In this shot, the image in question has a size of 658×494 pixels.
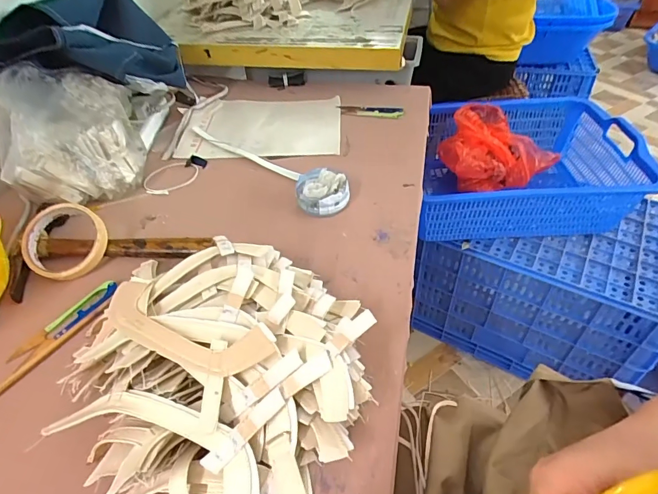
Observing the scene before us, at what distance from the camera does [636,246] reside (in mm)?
933

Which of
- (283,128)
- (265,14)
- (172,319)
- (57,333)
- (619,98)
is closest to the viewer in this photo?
(172,319)

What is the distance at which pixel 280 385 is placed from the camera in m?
0.31

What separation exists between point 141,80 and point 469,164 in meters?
0.68

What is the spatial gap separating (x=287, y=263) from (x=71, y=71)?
0.39 m

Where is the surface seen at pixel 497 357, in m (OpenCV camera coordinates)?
(0.457, 0.299, 1.129)

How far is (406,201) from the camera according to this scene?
567 millimetres

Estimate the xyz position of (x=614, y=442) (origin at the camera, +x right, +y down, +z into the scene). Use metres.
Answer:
(0.170, 0.116, 0.247)

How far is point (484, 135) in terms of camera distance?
3.260ft

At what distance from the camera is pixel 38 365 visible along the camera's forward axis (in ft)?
1.32

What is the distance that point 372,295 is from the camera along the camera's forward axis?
0.45 metres

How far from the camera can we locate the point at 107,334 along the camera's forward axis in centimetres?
33.7

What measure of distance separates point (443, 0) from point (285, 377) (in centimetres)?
94.5

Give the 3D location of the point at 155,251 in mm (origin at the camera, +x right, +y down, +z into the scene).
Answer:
(-205, 6, 492)

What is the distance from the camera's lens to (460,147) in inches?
38.51

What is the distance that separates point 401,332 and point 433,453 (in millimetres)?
112

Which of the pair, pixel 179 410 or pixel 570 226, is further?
pixel 570 226

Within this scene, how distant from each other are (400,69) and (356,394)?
0.62 metres

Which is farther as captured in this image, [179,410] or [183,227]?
[183,227]

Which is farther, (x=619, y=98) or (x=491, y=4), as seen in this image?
(x=619, y=98)

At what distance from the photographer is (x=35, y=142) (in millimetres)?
515

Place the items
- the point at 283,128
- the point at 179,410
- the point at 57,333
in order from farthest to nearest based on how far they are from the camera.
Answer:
the point at 283,128 → the point at 57,333 → the point at 179,410

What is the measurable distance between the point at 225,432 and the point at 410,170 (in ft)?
1.43
